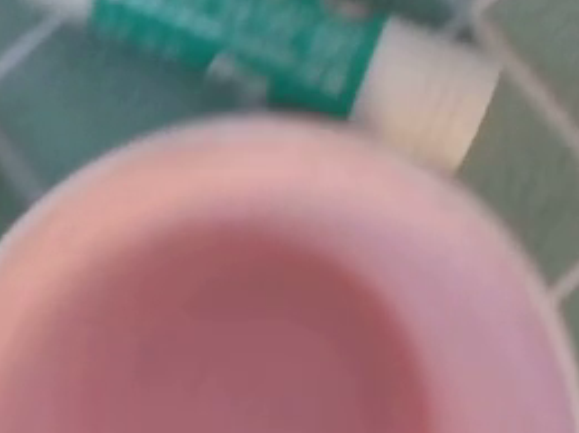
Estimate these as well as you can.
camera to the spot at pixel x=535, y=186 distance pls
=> 0.262 metres
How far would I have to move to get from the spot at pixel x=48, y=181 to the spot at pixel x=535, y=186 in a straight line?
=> 0.094 metres
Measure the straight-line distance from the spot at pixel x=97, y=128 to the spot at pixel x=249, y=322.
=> 0.051 metres
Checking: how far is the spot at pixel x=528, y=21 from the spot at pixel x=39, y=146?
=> 0.098 metres
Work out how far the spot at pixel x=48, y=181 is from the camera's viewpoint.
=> 0.258 metres
